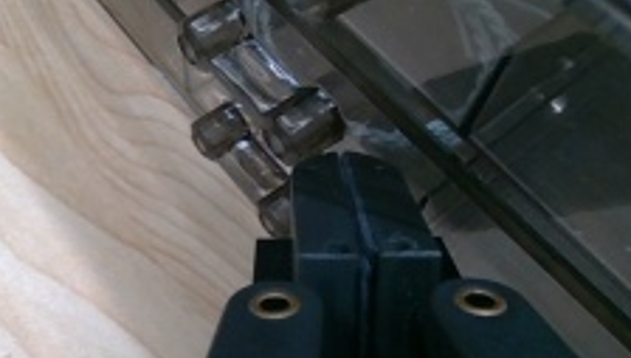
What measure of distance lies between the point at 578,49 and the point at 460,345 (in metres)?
0.032

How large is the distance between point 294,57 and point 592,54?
1.58 inches

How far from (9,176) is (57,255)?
1.02 inches

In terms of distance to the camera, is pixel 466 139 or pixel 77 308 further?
pixel 77 308

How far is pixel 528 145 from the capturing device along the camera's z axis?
0.077m

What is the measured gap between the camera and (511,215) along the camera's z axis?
0.232ft

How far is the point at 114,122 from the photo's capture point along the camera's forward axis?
160 mm

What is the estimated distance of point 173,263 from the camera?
0.472 ft

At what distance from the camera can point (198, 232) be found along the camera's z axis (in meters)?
0.148

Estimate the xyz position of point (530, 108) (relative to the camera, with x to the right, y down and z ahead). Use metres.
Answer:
(0.025, -0.008, 0.073)

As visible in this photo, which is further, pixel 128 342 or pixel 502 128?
pixel 128 342

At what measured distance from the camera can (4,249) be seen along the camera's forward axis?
5.58 inches

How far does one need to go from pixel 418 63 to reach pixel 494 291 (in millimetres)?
31

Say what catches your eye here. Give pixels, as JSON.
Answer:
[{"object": "small round drawer handle", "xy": [263, 142]}]

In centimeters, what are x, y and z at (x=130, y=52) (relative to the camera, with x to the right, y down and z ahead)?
(-5.3, -3.6, 17.2)

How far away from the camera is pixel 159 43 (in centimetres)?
15.5

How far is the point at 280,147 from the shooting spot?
90mm
